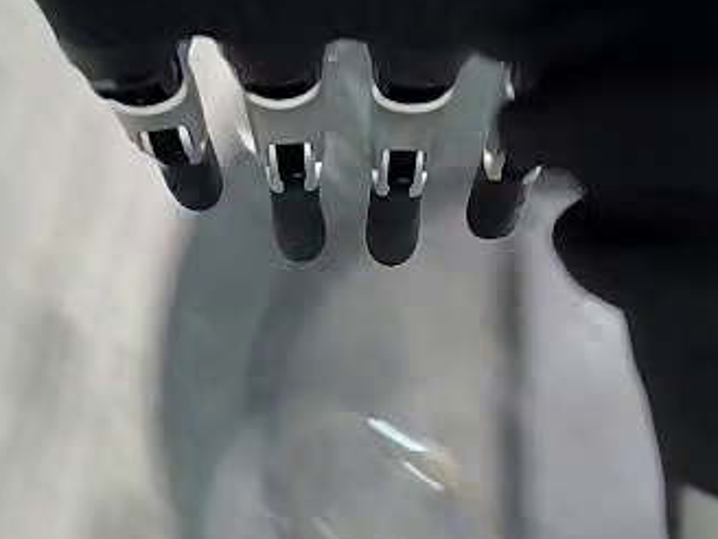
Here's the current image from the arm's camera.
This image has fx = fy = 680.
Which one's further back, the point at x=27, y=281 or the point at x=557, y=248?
The point at x=27, y=281.

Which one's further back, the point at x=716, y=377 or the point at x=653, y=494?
The point at x=653, y=494.

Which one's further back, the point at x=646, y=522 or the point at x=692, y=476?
The point at x=646, y=522.

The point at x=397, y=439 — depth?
Its depth is about 0.282 m.

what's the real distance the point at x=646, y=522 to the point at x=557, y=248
My estimate is 0.204 m.

